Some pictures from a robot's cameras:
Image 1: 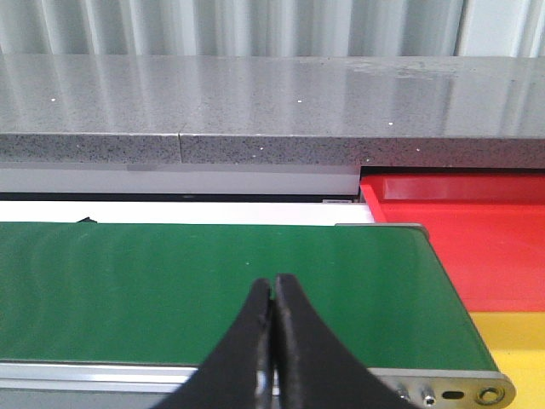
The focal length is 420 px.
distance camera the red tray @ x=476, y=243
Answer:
45.7 centimetres
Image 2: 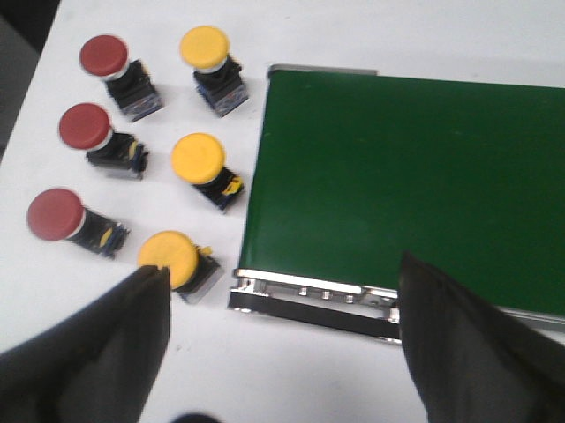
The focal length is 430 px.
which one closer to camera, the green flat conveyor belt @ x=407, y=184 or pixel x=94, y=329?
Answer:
pixel x=94, y=329
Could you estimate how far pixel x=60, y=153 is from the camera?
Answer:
39.6 centimetres
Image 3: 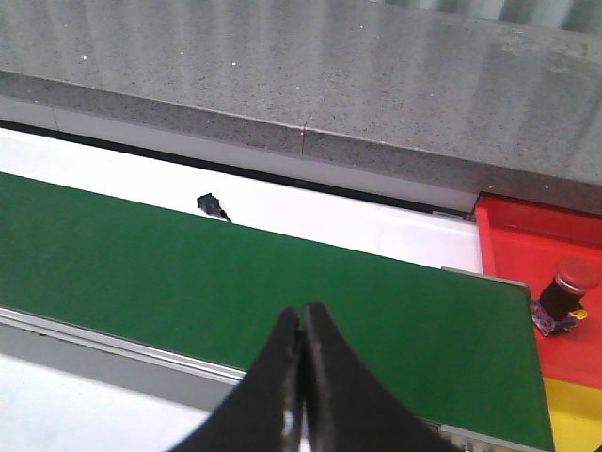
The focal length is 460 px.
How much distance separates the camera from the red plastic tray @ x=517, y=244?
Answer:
56.4 centimetres
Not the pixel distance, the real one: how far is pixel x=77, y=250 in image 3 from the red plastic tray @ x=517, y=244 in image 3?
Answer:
48.5 centimetres
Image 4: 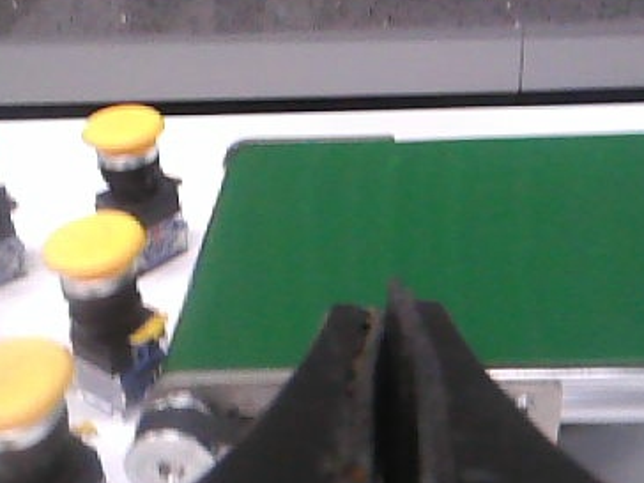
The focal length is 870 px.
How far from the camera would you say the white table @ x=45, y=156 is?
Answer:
55.9 centimetres
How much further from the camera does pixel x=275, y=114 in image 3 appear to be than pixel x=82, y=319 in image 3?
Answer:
22.2 centimetres
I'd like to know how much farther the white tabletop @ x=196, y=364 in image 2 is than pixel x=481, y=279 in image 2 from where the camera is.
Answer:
6.7 centimetres
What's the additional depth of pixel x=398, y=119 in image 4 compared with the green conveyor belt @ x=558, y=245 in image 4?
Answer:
23.9 centimetres
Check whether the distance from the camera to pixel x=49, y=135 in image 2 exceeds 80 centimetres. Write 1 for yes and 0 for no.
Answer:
0
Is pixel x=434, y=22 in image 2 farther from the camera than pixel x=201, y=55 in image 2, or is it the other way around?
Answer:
pixel x=434, y=22 in image 2
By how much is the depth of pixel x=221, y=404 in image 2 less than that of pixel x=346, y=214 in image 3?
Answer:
27.6 centimetres
